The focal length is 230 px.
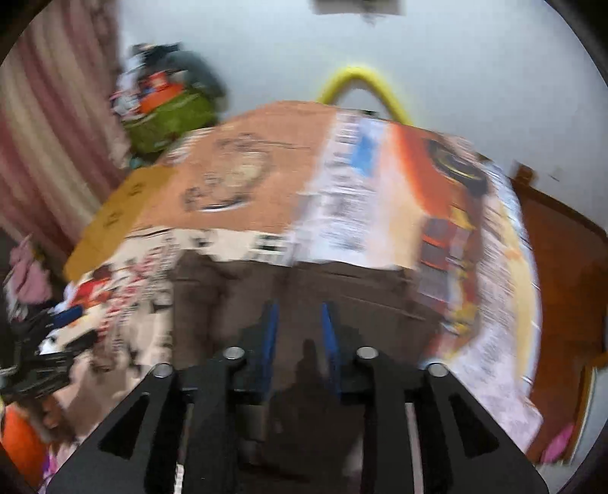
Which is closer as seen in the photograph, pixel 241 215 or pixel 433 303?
pixel 433 303

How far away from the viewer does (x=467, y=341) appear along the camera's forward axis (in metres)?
0.17

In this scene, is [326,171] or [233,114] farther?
[233,114]

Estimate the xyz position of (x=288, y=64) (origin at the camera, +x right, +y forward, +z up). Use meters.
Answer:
(-0.048, 0.977, 1.020)

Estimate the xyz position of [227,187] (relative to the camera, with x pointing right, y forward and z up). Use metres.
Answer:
(-0.142, 0.453, 0.131)

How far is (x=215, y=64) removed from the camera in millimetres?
1072

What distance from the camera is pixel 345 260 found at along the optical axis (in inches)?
9.61

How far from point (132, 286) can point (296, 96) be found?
1290 millimetres

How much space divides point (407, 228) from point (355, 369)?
277 mm

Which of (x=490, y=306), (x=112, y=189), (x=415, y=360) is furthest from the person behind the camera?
(x=112, y=189)

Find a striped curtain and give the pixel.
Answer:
(46, 151)

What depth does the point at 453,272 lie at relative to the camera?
249 millimetres

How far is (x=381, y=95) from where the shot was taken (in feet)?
3.09

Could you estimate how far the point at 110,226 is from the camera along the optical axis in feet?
1.89

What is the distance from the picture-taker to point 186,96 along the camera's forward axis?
3.668ft

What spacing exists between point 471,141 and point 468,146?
0.75m

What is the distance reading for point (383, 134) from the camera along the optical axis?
0.42 meters

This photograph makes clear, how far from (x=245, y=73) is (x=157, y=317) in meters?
1.45

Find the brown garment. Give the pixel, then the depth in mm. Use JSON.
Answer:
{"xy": [304, 280], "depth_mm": 230}
